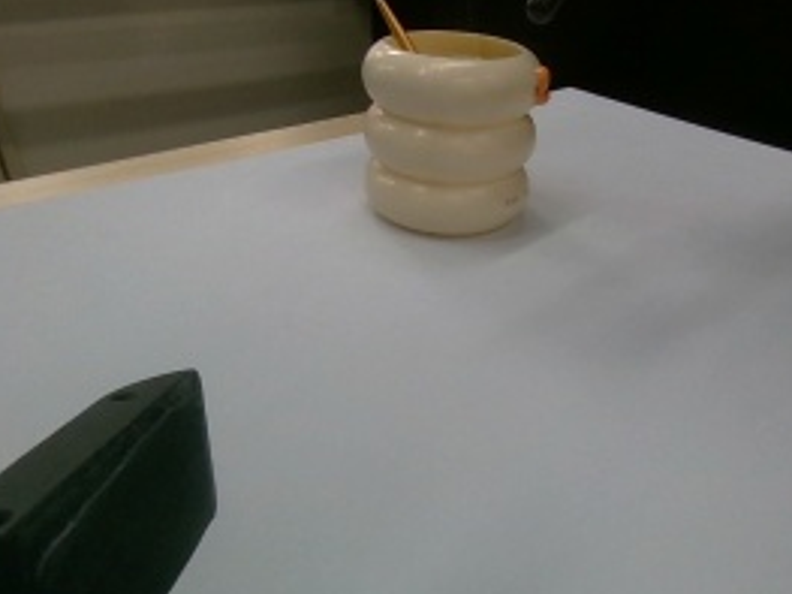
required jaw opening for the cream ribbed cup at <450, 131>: 9.6 cm.
